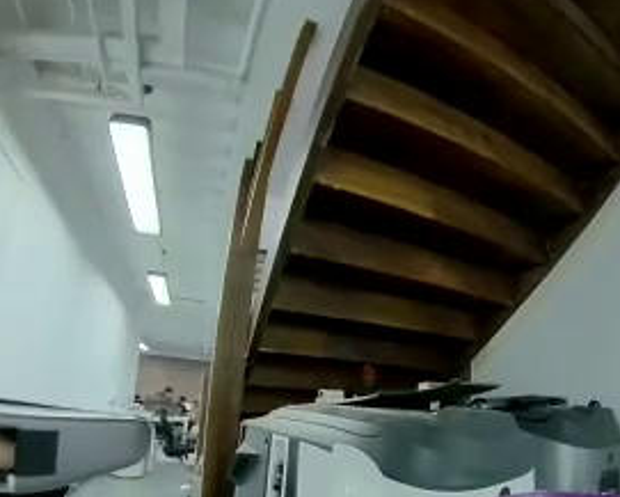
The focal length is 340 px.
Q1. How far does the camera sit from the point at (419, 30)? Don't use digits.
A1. Nine hundred twenty-eight millimetres

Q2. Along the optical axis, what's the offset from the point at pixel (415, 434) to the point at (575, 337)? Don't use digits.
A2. Seven hundred twenty-four millimetres

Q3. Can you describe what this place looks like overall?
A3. It's an indoor space seen from a low angle, with the underside of a staircase rising on the right and a row of lit ceiling lights on the left. Grey and white equipment fills the foreground, and a room with a chair and what look like desks is visible in the distance.

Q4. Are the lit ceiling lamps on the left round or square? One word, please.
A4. Rectangular

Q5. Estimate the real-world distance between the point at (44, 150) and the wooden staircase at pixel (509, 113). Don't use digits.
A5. Two thousand three hundred twenty-seven millimetres

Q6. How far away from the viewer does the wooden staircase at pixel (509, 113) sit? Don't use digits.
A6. One thousand one hundred twenty-seven millimetres

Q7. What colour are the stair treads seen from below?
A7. Brown

